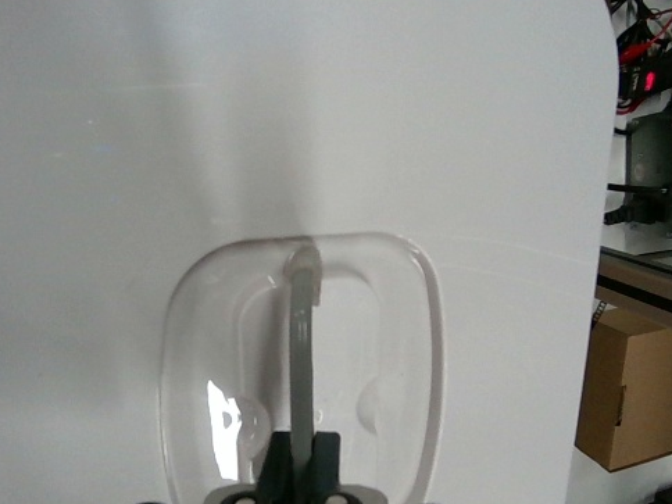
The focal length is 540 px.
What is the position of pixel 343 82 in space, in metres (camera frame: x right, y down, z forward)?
(0.002, -0.051, 0.165)

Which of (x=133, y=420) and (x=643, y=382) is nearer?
(x=133, y=420)

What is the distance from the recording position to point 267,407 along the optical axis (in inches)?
6.48

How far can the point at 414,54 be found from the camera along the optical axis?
171mm

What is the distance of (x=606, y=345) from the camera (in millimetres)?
567

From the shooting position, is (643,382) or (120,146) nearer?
(120,146)

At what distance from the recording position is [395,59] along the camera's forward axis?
0.169m

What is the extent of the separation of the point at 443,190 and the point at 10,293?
131 millimetres

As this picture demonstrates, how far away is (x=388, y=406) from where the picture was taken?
0.182 m

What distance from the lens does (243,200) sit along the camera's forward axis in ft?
0.518

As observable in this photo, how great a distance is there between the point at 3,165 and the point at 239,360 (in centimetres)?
8.1

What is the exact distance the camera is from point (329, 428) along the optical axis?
0.175 m

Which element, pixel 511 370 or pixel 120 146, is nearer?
pixel 120 146

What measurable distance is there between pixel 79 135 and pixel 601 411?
60.8 cm

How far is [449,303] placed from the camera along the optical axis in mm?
185

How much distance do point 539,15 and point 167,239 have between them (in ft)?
0.454

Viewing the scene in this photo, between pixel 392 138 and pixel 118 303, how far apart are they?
0.096 meters

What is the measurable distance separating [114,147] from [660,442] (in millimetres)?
674

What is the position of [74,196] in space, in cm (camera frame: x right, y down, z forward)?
(-6.8, -1.4, 14.1)

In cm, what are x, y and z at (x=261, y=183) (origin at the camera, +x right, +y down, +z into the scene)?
(-2.2, -2.0, 16.0)

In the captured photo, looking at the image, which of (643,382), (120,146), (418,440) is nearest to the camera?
(120,146)

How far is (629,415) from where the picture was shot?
572 mm

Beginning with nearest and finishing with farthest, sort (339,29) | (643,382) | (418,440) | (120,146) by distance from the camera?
(120,146) < (339,29) < (418,440) < (643,382)
